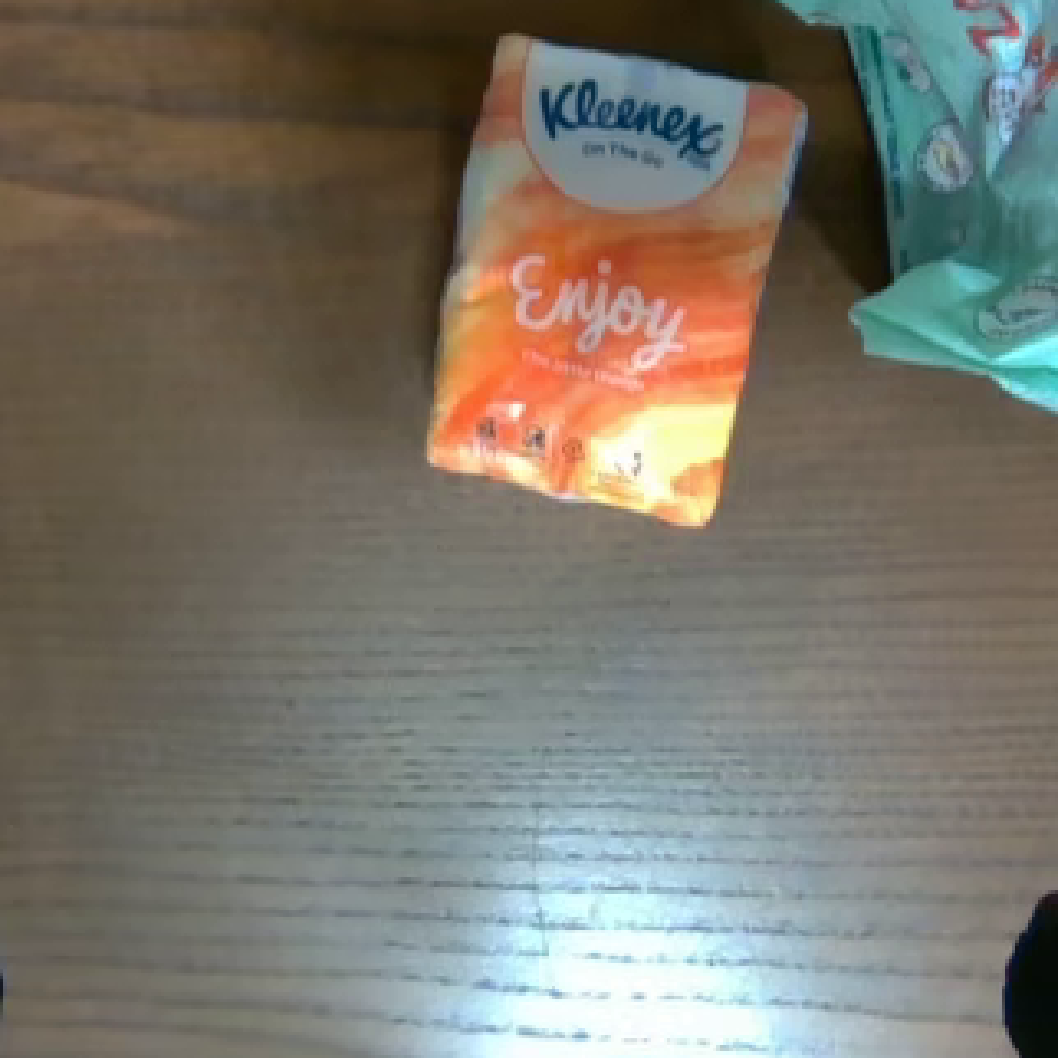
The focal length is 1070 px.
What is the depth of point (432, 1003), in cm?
23.2
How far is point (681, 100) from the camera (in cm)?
17.0
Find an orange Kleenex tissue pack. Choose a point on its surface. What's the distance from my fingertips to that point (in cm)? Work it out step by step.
Where the fingertips would meet: pixel (487, 954), depth: about 9.5 cm
Orange Kleenex tissue pack: pixel (629, 175), depth: about 17.2 cm
Ahead = object depth - fingertip depth = 17.2 - 9.5 = 7.7 cm
Right of the fingertips: about 2.2 cm
Down from the fingertips: about -9.8 cm
Total distance = sqrt(ahead^2 + right^2 + down^2) = sqrt(7.7^2 + 2.2^2 + (-9.8)^2) = 12.7 cm
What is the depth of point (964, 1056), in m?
0.227
